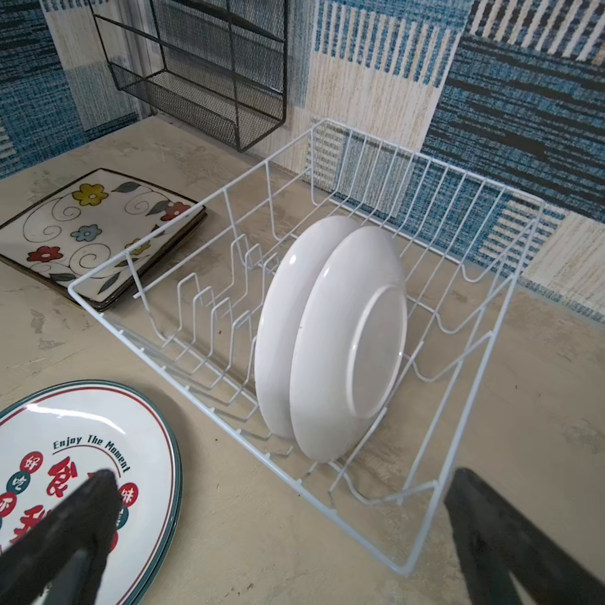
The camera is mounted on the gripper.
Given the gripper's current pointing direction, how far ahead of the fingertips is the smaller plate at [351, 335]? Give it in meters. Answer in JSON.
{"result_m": 0.154}
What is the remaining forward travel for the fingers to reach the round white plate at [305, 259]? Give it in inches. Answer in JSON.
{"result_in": 6.9}
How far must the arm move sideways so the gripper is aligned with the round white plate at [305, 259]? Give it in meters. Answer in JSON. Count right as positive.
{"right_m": 0.018}
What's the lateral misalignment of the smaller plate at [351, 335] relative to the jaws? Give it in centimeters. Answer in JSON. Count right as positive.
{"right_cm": 5.3}
